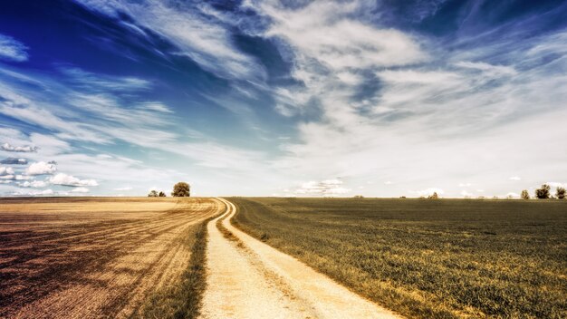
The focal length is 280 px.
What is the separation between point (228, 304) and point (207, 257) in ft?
26.2

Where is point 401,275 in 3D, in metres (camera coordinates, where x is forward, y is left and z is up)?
(13.03, -5.44, -5.32)

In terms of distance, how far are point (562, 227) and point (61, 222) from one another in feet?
205

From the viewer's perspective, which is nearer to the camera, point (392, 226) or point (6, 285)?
point (6, 285)

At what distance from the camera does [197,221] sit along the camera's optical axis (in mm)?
43250

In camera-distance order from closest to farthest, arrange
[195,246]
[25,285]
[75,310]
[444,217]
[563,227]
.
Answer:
[75,310] → [25,285] → [195,246] → [563,227] → [444,217]

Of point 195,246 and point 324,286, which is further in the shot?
point 195,246

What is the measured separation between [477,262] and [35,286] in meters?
21.4

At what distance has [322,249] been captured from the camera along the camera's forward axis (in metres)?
18.9

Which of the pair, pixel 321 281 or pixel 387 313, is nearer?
pixel 387 313

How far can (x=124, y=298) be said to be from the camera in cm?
946

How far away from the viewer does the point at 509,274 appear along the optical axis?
1377 cm

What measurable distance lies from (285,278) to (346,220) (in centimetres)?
3457

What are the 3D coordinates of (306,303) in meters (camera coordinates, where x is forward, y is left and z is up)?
(9.64, -0.79, -4.89)

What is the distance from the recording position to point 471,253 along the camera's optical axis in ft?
62.4

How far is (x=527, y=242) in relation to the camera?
23.7m

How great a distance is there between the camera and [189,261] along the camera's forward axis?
51.0 ft

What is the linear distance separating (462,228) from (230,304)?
112 ft

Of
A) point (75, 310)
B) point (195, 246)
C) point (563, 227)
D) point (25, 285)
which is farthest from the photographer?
point (563, 227)

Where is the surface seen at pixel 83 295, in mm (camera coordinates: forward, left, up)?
(9703, 6845, -4672)

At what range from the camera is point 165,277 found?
1211 centimetres

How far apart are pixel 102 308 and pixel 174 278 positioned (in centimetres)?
354

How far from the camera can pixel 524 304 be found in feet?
30.7
